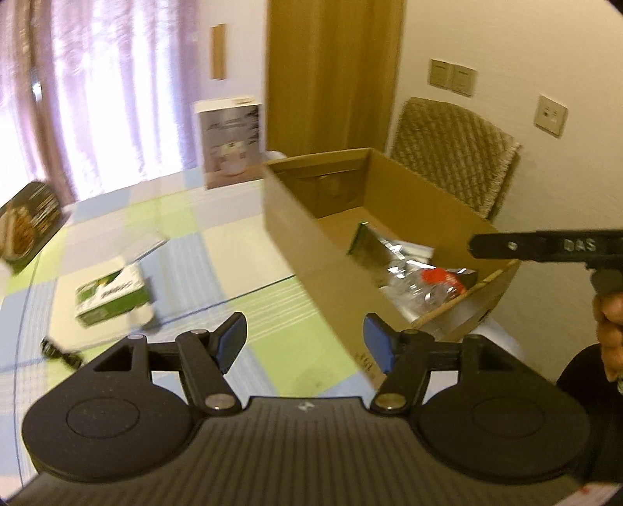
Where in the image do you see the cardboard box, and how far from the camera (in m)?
(296, 237), 0.371 m

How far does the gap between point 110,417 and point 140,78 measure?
4.986 feet

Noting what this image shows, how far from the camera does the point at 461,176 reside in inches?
29.05

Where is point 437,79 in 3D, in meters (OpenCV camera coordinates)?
(0.419, -0.537, 0.745)

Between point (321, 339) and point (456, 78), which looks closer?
point (321, 339)

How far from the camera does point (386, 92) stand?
0.89 m

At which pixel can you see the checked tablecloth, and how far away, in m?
[218,249], 0.463 m

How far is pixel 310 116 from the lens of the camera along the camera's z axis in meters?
0.80

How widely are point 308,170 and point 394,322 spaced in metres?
0.32

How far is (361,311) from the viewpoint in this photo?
0.27m

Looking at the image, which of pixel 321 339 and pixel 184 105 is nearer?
pixel 321 339

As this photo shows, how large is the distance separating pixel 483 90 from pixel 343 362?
0.81 meters

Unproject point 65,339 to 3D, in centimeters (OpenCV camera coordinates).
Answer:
(-34.1, 12.9, 28.9)

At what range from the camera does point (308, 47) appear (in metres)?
0.66

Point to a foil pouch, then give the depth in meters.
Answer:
(376, 249), 0.376 meters

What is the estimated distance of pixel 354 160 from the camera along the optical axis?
1.638ft

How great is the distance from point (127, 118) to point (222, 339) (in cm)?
150.4

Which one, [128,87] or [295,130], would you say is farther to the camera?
[128,87]

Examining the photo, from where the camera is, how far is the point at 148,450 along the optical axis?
0.131 ft

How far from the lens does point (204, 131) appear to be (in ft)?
1.74
